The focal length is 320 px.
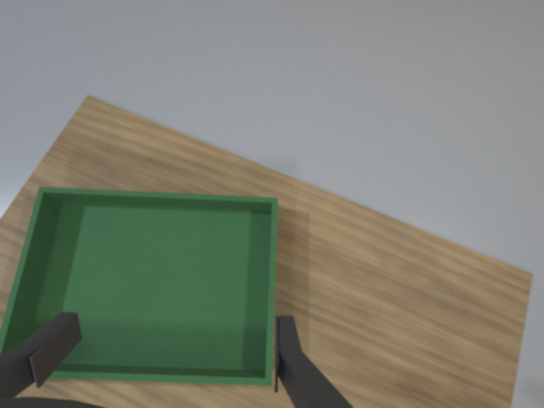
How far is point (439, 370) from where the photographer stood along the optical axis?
303mm

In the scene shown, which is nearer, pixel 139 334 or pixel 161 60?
pixel 139 334

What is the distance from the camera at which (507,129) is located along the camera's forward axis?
1.267 feet

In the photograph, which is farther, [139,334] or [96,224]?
[96,224]

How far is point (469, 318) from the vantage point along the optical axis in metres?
0.318

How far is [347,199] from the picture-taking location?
353 millimetres

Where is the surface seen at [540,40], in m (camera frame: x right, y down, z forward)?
(0.364, -0.222, 0.429)

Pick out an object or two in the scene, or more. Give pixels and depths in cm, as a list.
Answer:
- tray (151, 284): 31.4 cm

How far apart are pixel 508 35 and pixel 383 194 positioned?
0.993 ft

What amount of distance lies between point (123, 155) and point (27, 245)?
12.7cm

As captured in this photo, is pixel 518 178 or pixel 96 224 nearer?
pixel 96 224

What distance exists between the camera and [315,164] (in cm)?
36.4

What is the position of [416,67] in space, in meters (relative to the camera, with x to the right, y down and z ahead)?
(0.186, -0.176, 0.408)

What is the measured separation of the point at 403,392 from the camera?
0.296m

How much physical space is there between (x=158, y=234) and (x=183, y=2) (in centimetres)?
32.0

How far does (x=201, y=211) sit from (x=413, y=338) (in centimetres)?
25.0

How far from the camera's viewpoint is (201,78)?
39.2 centimetres

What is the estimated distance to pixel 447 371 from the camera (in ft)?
0.993
